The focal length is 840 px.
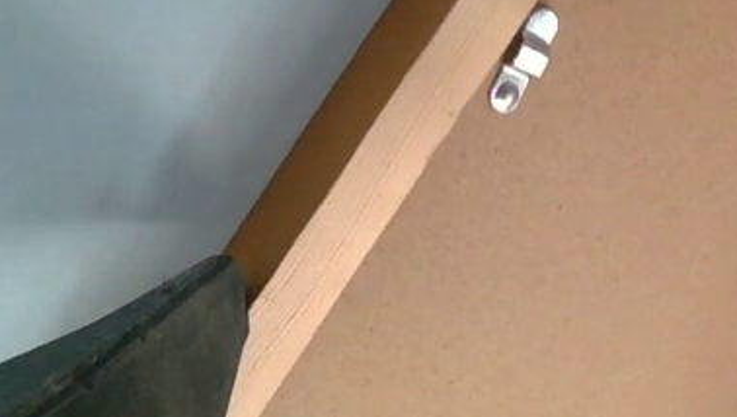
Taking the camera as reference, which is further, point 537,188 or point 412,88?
point 537,188

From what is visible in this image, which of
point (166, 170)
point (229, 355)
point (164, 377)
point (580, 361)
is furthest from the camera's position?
point (580, 361)

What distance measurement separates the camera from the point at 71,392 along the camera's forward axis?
9.3 centimetres

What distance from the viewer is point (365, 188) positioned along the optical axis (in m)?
0.153

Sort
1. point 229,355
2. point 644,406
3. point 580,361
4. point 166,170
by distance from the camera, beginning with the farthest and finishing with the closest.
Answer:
point 644,406 → point 580,361 → point 166,170 → point 229,355

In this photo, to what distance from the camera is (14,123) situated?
14.4cm

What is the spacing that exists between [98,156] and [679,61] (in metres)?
0.124

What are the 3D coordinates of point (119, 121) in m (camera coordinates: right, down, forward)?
(-0.041, -0.015, 0.151)

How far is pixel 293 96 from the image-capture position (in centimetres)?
16.1

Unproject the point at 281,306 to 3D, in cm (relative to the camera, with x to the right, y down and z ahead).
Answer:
(-1.5, 1.7, 15.3)

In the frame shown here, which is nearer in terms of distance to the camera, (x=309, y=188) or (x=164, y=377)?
(x=164, y=377)

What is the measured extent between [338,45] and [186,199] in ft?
0.130

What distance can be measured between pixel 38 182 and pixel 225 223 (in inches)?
1.29

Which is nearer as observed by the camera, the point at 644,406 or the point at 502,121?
the point at 502,121

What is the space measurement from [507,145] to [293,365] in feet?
0.203

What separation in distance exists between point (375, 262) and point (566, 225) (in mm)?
49

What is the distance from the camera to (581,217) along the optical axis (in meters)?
0.192

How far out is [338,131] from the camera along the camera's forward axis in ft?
0.508

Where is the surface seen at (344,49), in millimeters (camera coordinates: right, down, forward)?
(-4, -30, 161)

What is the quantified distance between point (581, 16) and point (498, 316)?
7.1cm

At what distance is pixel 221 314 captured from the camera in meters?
0.133

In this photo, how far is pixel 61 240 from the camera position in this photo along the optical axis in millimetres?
155

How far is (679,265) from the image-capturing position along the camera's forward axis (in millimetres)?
215
